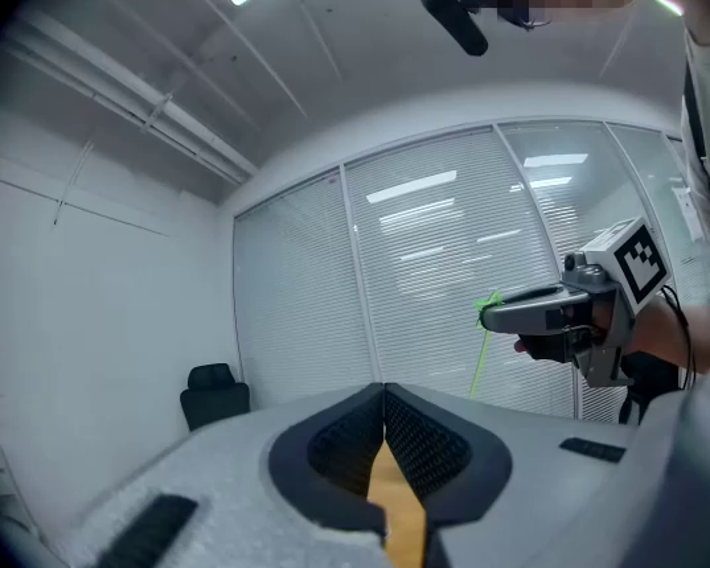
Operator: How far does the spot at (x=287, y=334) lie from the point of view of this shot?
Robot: 1.345 meters
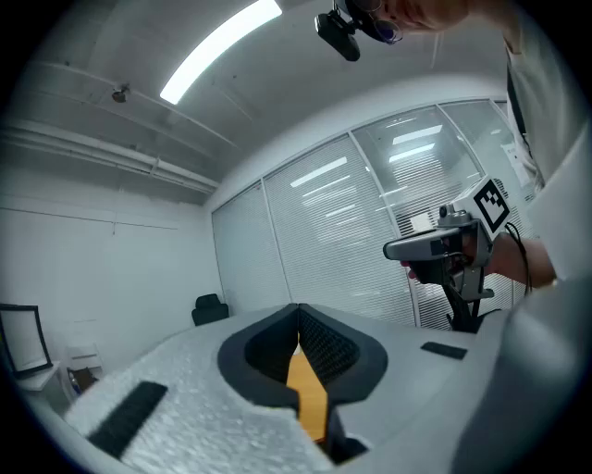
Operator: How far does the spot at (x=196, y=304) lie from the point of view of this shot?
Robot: 1.606 meters
